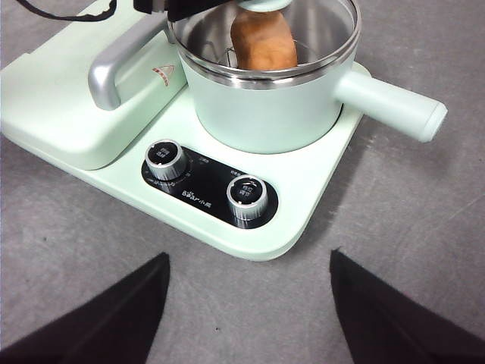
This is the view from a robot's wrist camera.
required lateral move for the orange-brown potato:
Right.
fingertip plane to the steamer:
17.5 cm.
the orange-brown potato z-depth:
28.7 cm.
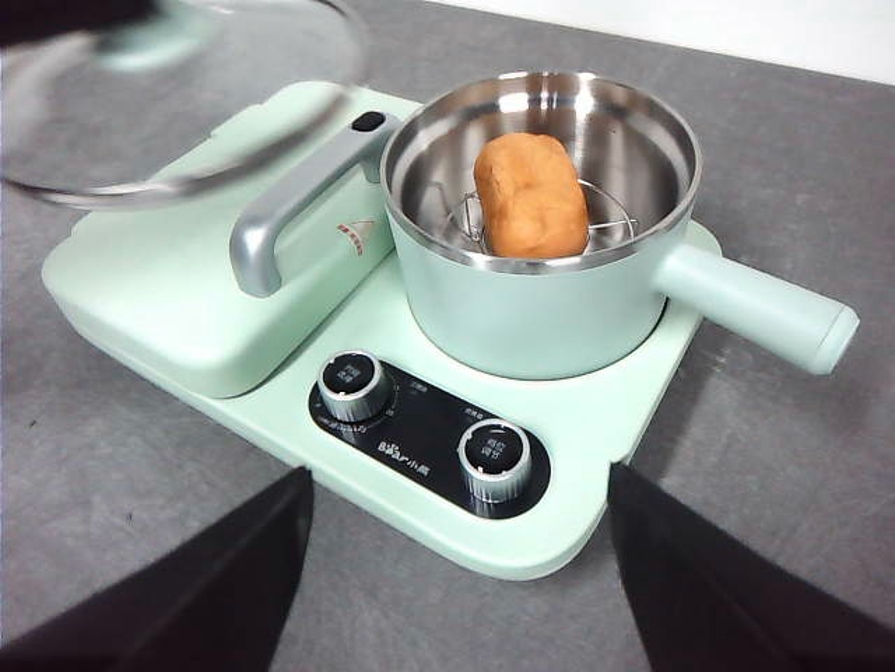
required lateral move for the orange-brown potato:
Right.
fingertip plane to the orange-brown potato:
20.6 cm.
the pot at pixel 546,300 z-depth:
28.5 cm.
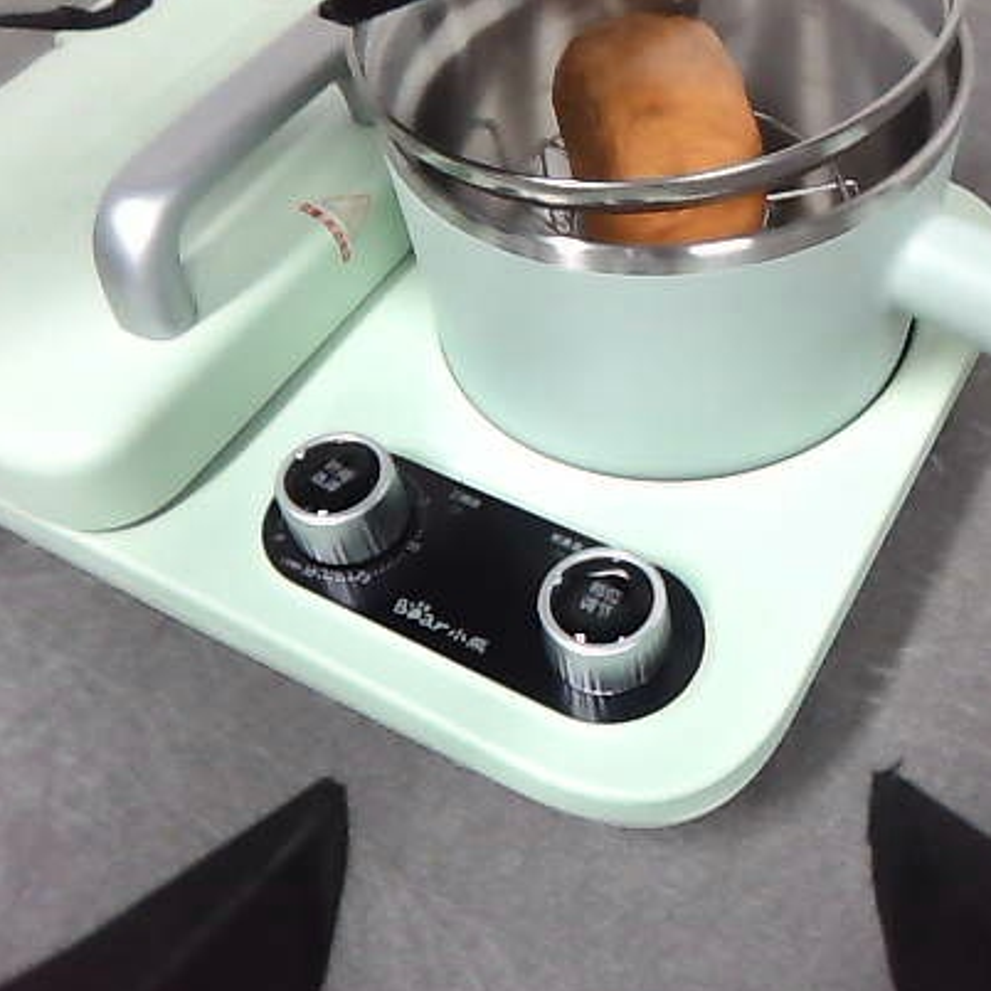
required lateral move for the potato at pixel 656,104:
Right.
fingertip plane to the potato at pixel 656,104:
21.1 cm.
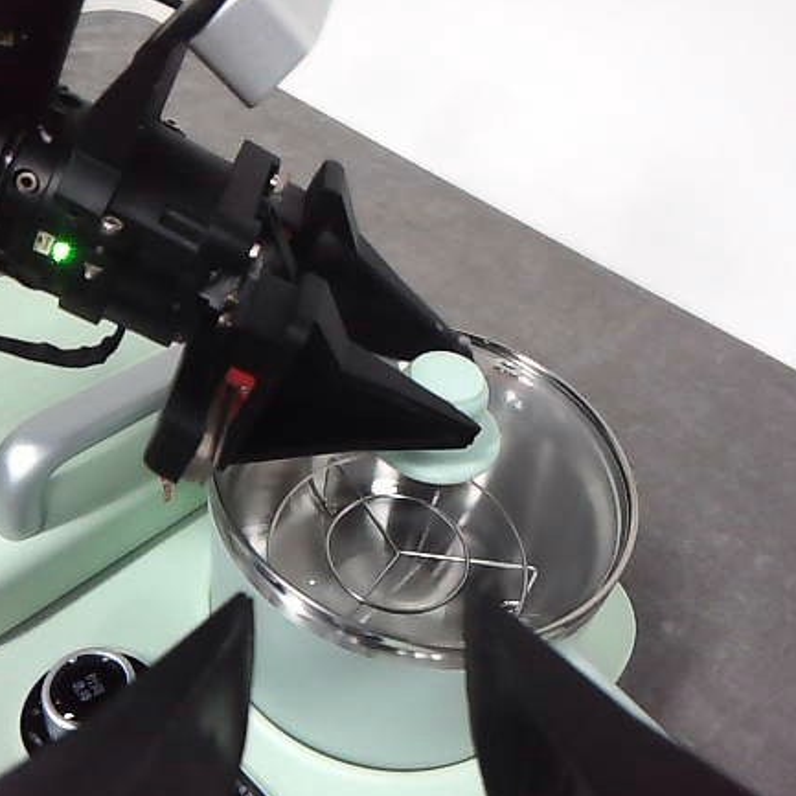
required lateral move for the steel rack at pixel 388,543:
Right.
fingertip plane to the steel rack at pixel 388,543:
22.0 cm.
